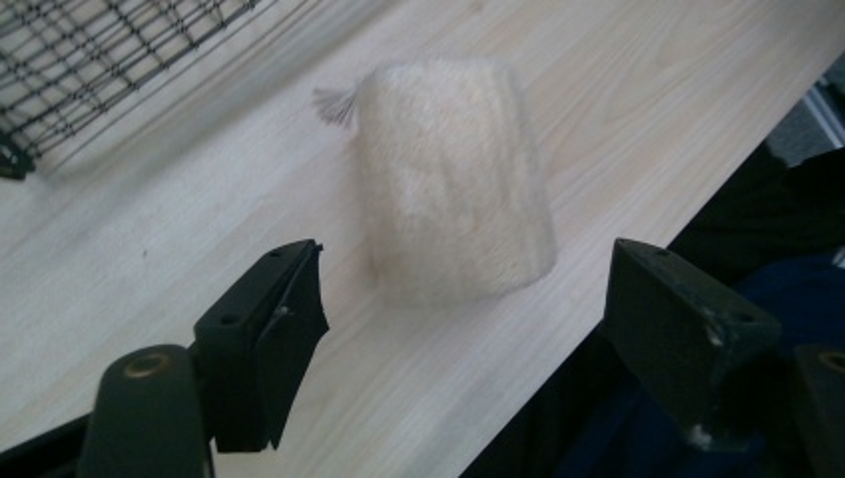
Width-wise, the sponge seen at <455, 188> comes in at 0.060 meters.
